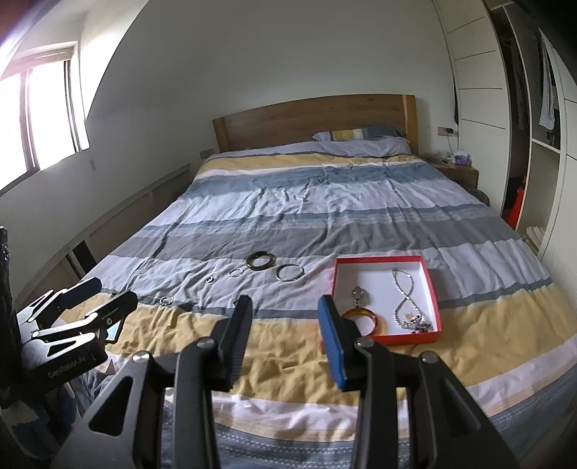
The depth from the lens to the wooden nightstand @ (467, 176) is 131.6 cm.
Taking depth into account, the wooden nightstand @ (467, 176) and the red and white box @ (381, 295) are 171.2 cm apart.
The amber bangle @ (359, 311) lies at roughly 40.1 cm from the camera.
